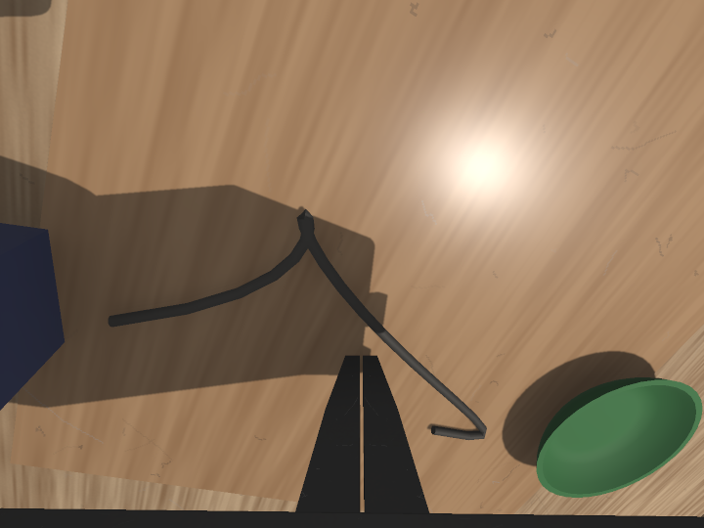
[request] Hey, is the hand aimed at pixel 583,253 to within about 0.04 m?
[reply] No.
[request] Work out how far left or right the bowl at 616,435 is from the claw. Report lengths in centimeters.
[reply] Right by 13.4 cm.
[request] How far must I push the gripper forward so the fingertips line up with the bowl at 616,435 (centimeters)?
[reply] 2.8 cm.
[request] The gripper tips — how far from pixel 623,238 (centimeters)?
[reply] 11.2 cm.
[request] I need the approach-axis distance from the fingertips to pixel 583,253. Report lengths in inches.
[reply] 0.4 in.
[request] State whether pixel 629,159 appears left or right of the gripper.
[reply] Right.
